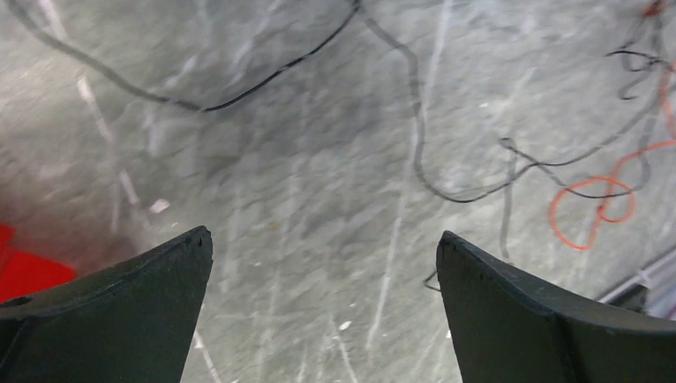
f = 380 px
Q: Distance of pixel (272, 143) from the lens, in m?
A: Pixel (272, 143) sits 0.193 m from the camera.
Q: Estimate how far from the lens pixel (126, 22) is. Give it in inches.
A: The distance from the camera to pixel (126, 22) is 5.9 in.
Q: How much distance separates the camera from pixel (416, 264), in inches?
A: From the lens, pixel (416, 264) is about 10.5 in away.
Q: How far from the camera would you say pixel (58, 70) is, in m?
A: Pixel (58, 70) has a depth from the camera of 0.146 m.
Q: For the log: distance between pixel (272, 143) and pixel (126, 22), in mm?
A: In the real scene, pixel (272, 143) and pixel (126, 22) are separated by 79 mm, point to point.
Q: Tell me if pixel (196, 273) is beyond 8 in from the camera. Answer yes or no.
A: no
